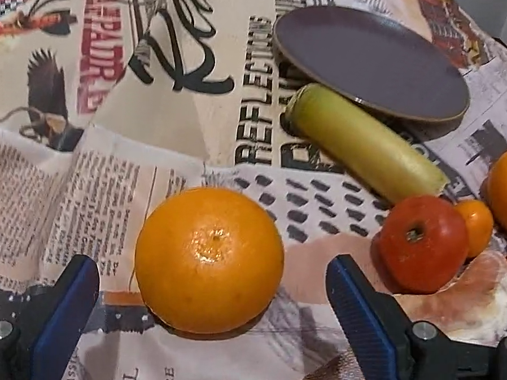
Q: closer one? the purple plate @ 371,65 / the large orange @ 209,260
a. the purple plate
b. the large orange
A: b
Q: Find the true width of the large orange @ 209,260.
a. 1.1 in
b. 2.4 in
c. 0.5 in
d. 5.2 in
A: b
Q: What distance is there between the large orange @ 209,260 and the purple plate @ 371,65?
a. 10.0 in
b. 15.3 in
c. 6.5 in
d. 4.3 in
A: a
